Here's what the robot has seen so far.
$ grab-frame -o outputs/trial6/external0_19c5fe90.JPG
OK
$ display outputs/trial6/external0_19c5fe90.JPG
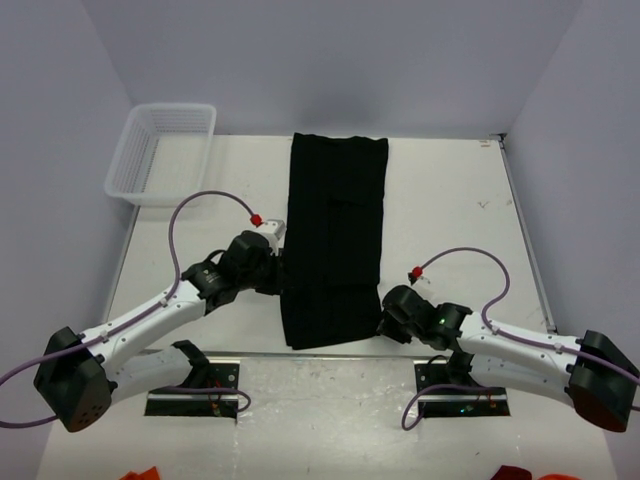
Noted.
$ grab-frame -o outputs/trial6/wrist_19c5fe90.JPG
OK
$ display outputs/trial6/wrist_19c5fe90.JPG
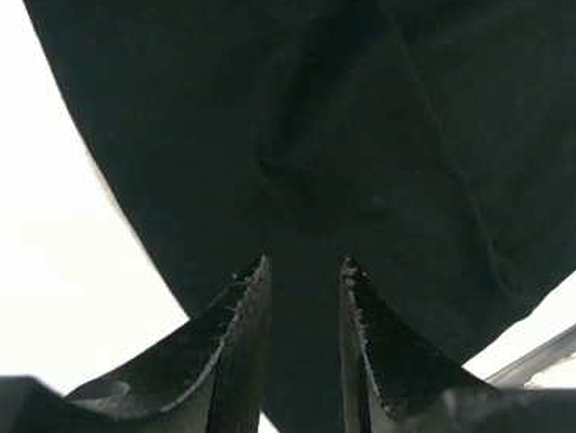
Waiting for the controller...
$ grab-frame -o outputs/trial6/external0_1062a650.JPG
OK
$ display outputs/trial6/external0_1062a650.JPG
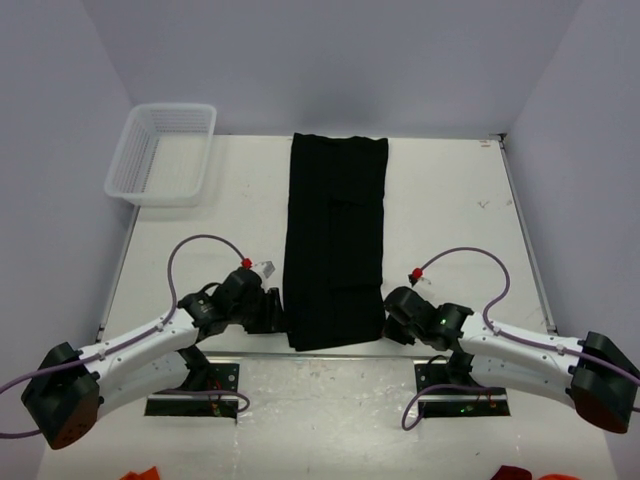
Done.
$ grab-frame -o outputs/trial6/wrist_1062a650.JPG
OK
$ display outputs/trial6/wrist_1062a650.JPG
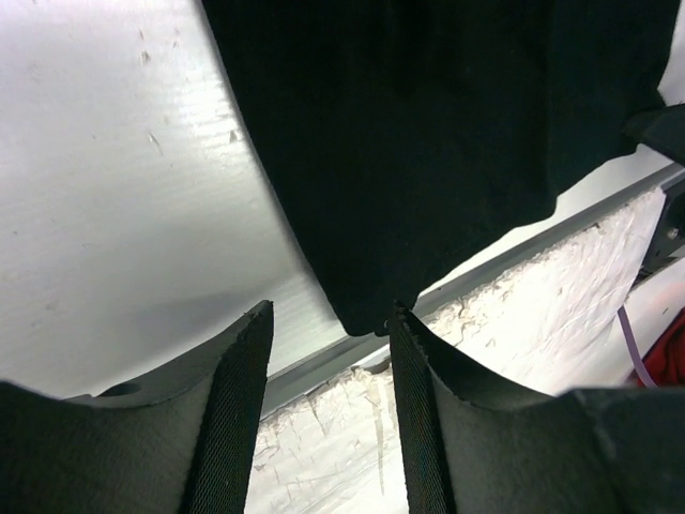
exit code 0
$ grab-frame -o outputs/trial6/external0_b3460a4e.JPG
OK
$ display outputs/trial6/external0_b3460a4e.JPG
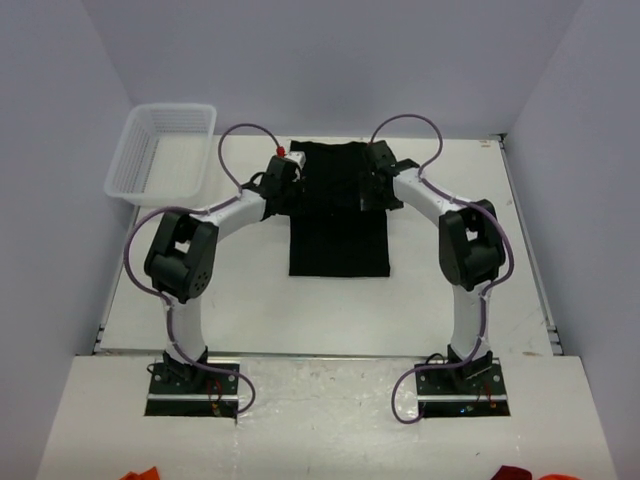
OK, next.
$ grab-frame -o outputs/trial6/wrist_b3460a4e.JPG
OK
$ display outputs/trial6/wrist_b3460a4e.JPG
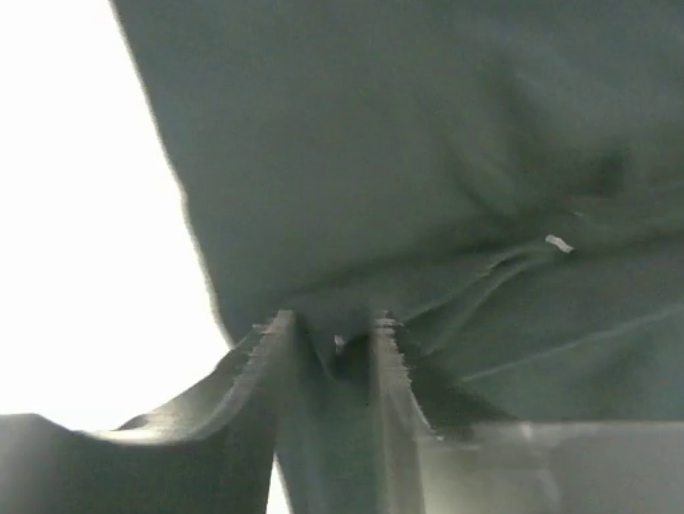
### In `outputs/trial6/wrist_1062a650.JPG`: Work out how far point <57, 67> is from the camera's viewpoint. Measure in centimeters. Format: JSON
{"result_cm": 10.2}

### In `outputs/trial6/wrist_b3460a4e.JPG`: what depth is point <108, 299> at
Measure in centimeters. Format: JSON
{"result_cm": 17.1}

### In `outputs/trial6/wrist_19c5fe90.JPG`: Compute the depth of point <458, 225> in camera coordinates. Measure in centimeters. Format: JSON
{"result_cm": 27.3}

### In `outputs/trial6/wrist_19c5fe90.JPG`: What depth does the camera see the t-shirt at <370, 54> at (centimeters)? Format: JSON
{"result_cm": 24.2}

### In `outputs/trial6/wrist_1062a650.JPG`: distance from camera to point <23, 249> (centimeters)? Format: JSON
{"result_cm": 11.5}

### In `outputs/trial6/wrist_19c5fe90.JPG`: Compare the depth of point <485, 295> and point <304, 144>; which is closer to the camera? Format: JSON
{"result": "point <304, 144>"}

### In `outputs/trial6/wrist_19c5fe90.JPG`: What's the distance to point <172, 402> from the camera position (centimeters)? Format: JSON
{"result_cm": 7.1}

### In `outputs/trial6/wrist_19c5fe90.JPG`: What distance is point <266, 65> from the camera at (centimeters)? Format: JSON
{"result_cm": 23.0}

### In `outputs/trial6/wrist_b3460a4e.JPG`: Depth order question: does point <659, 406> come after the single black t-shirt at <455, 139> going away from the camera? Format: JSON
{"result": true}

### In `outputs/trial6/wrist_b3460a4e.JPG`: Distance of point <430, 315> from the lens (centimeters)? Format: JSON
{"result_cm": 18.1}

